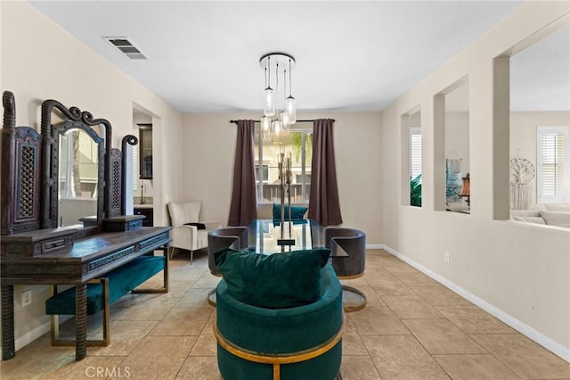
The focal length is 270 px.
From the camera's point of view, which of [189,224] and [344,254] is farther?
[189,224]

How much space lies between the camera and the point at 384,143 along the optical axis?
16.8 ft

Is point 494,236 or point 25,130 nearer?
point 25,130

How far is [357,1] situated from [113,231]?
3132 millimetres

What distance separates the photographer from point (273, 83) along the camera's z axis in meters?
3.73

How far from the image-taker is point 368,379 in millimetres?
1719

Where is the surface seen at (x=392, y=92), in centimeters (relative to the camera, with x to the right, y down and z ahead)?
(166, -151, 417)

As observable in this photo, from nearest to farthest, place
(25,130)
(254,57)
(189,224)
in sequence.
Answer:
(25,130)
(254,57)
(189,224)

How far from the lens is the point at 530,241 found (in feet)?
7.16

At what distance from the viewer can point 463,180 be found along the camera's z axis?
4.52 meters

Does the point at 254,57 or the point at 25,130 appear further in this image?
the point at 254,57

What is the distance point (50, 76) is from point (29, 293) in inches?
70.7

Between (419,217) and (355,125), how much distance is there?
2.19 meters

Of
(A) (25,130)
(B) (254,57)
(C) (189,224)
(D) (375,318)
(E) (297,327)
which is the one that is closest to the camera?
(E) (297,327)

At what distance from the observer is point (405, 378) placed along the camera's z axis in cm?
173

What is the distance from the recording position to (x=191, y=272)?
3.87m

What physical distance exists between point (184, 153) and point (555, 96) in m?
6.54

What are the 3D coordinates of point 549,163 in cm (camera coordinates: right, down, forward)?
(524, -52, 533)

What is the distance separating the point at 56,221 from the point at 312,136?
4.10 m

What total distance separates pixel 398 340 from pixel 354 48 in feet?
9.05

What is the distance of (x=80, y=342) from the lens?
6.29 feet

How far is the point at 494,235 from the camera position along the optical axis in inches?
99.3

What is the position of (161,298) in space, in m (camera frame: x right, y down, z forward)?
(-1.38, 1.21, 3.00)
